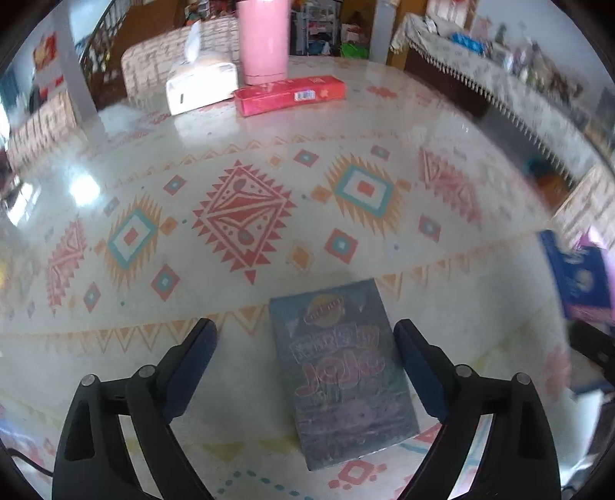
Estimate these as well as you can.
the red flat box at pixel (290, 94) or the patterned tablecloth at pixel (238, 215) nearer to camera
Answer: The patterned tablecloth.
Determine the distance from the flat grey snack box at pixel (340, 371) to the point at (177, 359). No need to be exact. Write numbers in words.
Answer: Sixty-nine millimetres.
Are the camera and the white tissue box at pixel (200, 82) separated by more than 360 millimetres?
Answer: No.
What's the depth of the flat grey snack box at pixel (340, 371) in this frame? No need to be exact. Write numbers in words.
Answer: Ninety-five millimetres.
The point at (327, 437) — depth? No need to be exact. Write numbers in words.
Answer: Seventy-nine millimetres.
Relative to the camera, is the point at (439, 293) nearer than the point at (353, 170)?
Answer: Yes.
